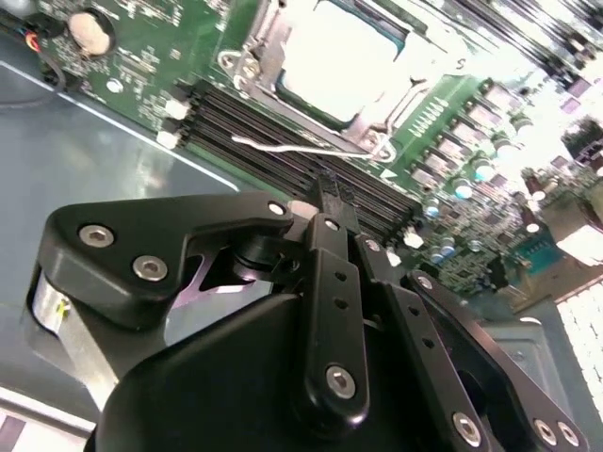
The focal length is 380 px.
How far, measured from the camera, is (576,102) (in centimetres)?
16.5

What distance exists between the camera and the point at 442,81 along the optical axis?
0.171 metres

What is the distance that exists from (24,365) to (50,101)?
0.147 meters

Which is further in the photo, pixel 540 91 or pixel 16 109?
pixel 16 109

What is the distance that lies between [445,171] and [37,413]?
0.662 feet

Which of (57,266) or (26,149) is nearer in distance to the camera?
(57,266)

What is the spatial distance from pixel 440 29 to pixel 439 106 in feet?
0.116

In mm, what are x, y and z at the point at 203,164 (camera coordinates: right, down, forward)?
(-57, -36, 224)

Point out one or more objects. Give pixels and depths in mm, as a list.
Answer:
- socket [247, 58]: 177 mm
- cpu [339, 56]: 165 mm

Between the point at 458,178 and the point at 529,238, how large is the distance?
6.1 cm

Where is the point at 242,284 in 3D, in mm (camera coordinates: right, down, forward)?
(-17, 18, 108)

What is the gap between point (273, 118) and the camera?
200 mm

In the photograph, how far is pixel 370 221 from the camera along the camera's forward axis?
0.229 m

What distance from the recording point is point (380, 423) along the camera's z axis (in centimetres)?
6.7

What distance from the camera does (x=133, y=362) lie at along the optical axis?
0.065 metres

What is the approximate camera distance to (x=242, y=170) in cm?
22.5

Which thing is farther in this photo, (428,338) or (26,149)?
(26,149)

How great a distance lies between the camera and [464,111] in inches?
6.99
